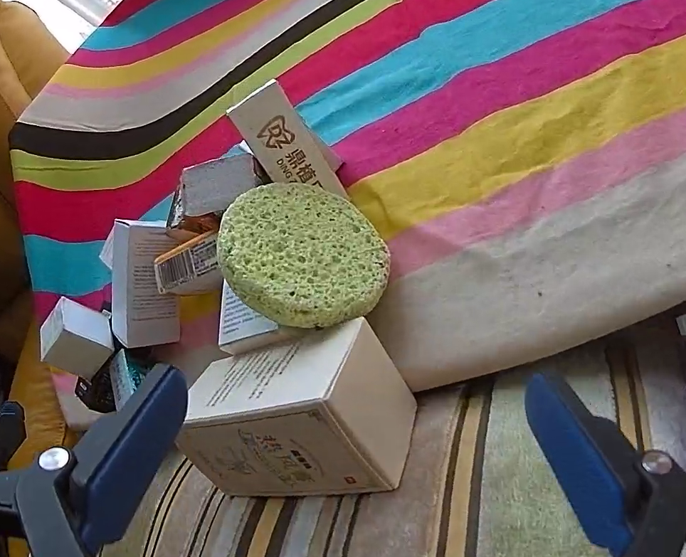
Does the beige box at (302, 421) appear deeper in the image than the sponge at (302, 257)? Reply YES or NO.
NO

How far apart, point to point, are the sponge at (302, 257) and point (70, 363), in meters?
0.204 meters

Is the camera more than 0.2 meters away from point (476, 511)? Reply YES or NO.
NO

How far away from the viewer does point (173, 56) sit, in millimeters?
518 millimeters

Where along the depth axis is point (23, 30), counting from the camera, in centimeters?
45.7 centimeters

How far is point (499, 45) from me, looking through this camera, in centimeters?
22.3 centimeters

